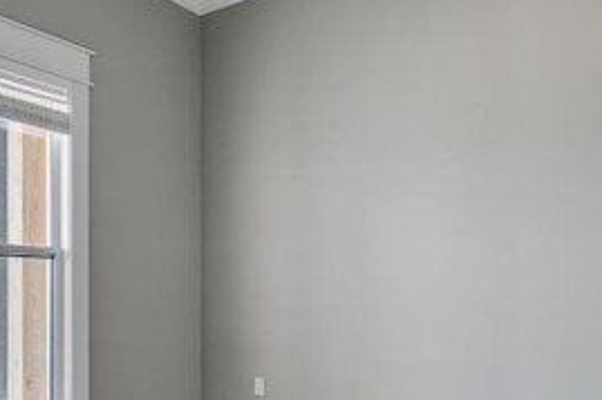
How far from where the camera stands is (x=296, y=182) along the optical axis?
402cm

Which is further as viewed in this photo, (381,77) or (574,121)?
(381,77)

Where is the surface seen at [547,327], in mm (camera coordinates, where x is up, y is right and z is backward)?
(-671, 1302, -2828)

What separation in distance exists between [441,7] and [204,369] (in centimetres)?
296

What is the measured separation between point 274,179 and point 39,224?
4.89 feet

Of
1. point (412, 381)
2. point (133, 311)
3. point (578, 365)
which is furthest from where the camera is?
point (133, 311)

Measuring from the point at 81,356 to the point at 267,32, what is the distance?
251cm

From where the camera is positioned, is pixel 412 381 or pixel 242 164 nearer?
pixel 412 381

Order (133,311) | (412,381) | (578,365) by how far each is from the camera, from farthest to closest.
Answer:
(133,311) → (412,381) → (578,365)

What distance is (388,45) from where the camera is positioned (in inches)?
146

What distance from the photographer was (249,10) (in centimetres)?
444

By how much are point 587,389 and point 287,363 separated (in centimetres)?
196

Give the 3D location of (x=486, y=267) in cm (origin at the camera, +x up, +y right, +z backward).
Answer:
(-38, 105, -309)

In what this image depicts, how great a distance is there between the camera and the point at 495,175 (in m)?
3.13

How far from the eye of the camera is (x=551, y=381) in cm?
277

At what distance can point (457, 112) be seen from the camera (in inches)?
131

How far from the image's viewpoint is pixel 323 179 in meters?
3.89

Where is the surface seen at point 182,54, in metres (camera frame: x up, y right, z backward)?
(1.01, -0.82, -4.57)

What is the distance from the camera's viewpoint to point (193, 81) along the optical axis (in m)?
4.62

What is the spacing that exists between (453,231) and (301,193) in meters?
1.15

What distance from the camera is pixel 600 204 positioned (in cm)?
276

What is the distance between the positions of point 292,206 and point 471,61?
4.87ft

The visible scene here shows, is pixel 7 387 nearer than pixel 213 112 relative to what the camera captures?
Yes
